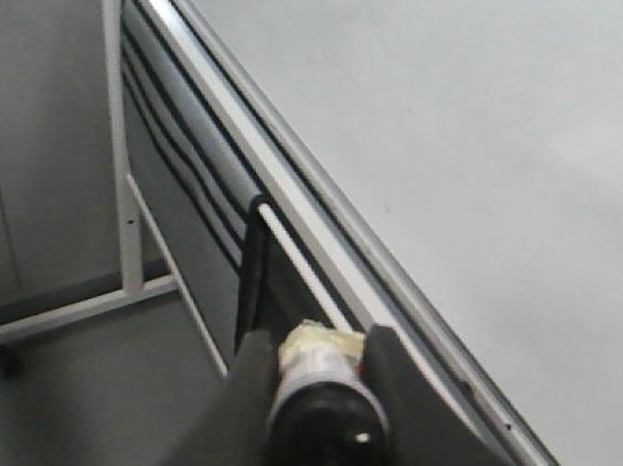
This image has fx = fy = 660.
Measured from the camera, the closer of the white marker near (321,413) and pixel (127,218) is the white marker near (321,413).
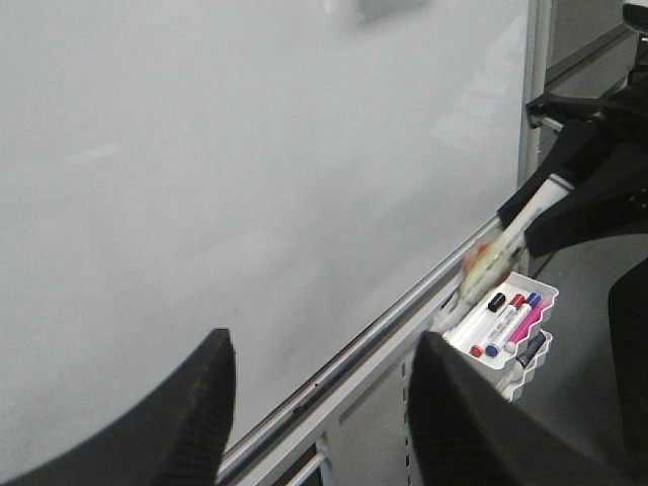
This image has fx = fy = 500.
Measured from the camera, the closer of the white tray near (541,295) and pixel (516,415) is pixel (516,415).
